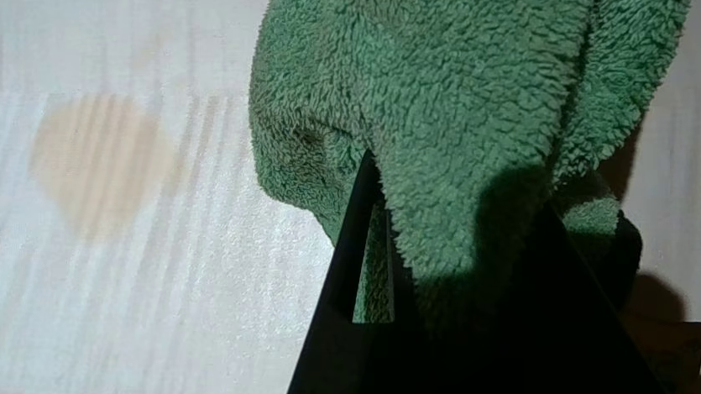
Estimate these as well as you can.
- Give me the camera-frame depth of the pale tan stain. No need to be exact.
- Approximately 25 cm.
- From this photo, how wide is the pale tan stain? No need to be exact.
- Approximately 6 cm.
